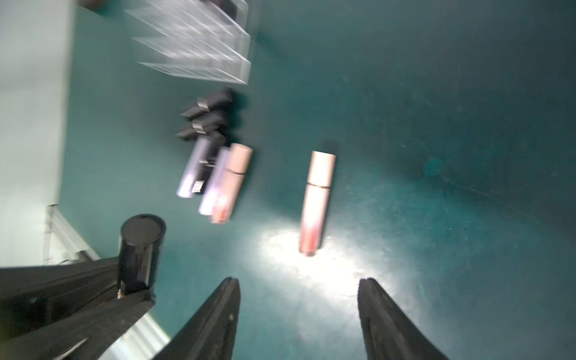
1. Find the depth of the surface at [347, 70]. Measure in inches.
7.5 in from the camera.
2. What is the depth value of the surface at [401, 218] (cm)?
Close to 17.2 cm.
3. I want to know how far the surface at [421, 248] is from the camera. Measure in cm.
Somewhere near 16.5 cm.
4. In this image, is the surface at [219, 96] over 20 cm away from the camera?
Yes
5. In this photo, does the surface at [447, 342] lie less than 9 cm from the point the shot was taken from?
No
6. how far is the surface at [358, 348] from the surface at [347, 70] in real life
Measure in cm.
Roughly 24.3 cm in a straight line.
